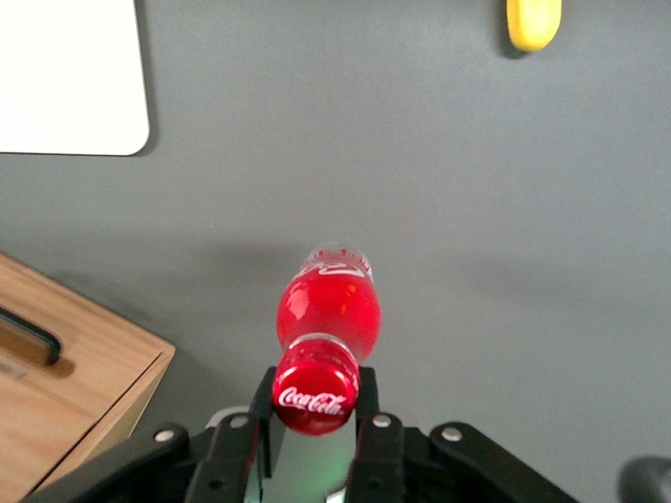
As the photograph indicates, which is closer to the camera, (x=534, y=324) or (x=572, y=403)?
(x=534, y=324)

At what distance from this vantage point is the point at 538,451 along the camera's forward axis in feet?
2.07

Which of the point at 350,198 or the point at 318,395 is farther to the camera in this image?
the point at 350,198

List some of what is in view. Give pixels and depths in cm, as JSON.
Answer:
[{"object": "bottle", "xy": [326, 304], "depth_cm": 17.3}, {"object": "tray", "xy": [69, 75], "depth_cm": 47.7}]

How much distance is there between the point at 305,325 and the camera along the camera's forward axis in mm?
162

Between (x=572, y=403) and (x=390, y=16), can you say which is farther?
(x=572, y=403)

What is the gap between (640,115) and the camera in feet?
1.56

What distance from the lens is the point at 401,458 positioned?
0.09 m

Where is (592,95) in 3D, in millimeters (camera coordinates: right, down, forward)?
(297, -184, 471)

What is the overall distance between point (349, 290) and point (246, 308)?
412 mm

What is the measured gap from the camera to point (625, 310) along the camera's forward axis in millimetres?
554

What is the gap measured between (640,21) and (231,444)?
585 mm

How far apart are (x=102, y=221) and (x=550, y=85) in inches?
23.18

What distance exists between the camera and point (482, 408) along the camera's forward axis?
60.9 centimetres

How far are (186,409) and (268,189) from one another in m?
0.37

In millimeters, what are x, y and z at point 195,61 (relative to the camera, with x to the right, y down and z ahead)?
(-170, -224, 470)

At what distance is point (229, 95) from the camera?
48.1 cm

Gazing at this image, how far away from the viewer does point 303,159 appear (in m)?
0.50
